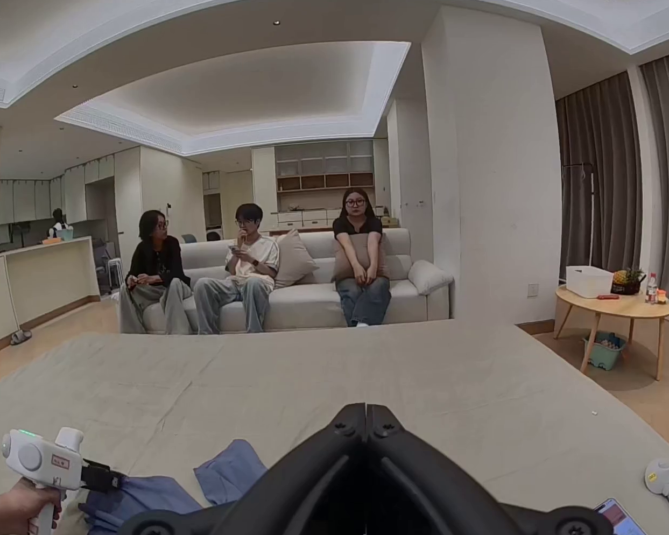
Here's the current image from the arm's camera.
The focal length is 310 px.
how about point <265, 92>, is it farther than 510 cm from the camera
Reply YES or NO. NO.
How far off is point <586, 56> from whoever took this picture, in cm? Somewhere near 166.8 cm.
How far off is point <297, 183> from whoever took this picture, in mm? Maybe 5754 mm.
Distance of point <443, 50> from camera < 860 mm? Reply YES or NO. NO.
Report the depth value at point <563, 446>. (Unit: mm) I'd say 389 mm.
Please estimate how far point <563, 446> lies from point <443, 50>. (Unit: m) It's about 2.220 m.
